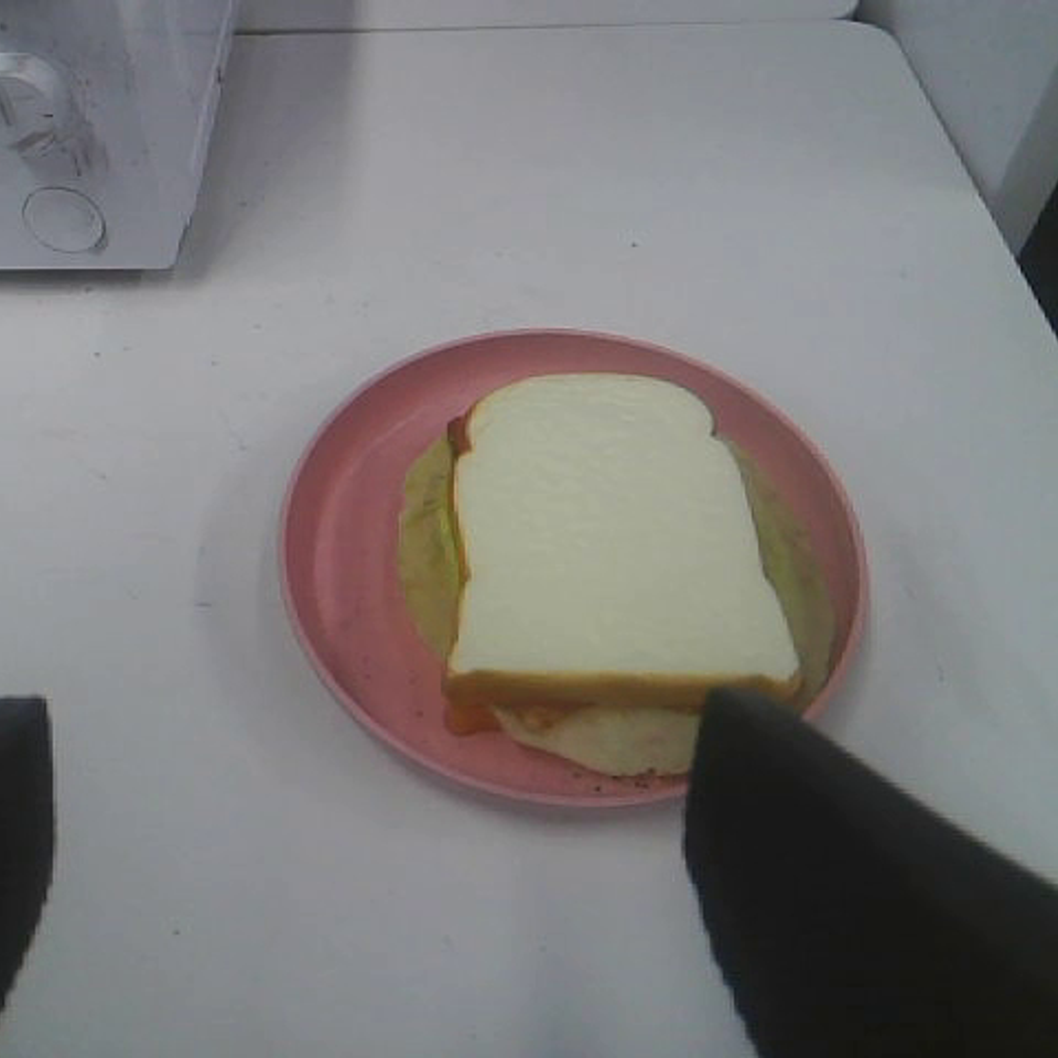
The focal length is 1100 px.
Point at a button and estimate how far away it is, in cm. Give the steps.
Pixel: (65, 219)
Edges: (25, 220), (102, 220)
Size in the image = 102 − 25 = 77 px
True size ≈ 3.5 cm
Distance = focal length × true size / size in the image = 1100 × 3.5 / 77 = 50.0 cm
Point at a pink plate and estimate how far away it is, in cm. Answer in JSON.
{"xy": [342, 596], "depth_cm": 41.5}
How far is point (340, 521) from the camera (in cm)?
43.3
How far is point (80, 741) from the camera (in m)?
0.39
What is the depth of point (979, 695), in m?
0.39
